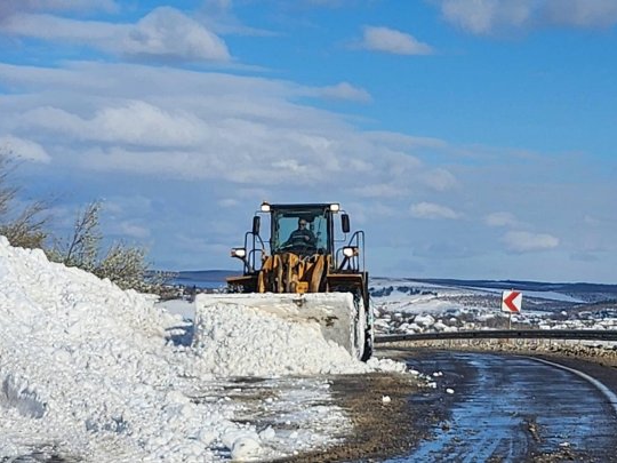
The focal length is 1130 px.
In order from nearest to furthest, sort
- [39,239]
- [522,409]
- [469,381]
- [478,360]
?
[522,409] < [469,381] < [478,360] < [39,239]

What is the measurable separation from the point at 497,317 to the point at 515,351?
134 feet

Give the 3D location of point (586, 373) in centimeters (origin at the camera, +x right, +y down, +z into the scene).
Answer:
(517, 263, 2103)

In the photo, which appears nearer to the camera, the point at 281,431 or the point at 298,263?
the point at 281,431

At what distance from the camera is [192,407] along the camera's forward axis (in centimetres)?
1201

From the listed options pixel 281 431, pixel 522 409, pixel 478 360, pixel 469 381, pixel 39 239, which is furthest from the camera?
pixel 39 239

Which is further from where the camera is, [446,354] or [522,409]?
[446,354]

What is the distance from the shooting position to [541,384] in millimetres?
18140

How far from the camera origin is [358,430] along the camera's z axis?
1232 centimetres

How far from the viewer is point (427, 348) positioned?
37408 mm

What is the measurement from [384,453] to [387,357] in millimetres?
16532

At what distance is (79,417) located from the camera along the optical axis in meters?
12.3

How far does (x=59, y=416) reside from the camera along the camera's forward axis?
40.9 ft

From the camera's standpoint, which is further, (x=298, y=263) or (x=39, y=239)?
(x=39, y=239)

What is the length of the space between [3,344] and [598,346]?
2185cm

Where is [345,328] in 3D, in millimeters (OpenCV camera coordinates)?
(660, 1728, 20084)

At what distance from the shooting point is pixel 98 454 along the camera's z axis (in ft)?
34.6

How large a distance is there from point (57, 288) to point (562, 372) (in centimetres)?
980

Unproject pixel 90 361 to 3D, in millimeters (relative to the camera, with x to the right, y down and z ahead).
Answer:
(-3212, 1922, 16631)

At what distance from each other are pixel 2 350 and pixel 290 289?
7.23m

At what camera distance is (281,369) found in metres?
18.7

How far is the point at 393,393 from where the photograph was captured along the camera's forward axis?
16.4 metres

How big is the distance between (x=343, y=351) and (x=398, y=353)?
10.0 metres
